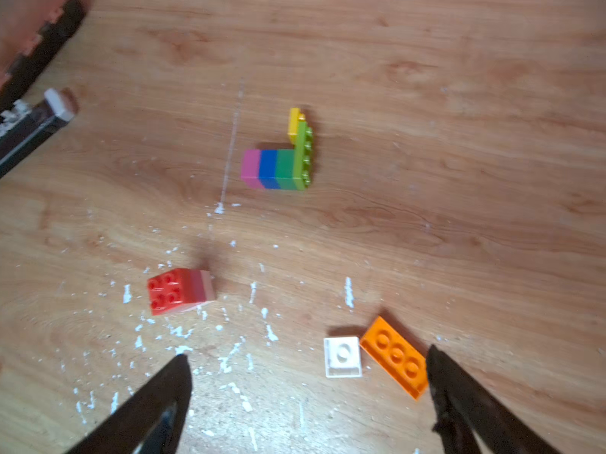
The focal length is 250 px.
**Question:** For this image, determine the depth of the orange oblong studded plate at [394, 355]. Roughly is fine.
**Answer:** I'd say 24 centimetres.

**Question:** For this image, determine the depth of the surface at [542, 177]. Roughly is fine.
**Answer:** I'd say 25 centimetres.

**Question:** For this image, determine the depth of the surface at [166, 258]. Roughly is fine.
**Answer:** I'd say 31 centimetres.

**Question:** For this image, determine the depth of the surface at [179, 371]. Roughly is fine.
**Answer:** I'd say 9 centimetres.

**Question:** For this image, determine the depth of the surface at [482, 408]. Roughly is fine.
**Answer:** I'd say 7 centimetres.

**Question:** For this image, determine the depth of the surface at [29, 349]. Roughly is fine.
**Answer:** I'd say 31 centimetres.

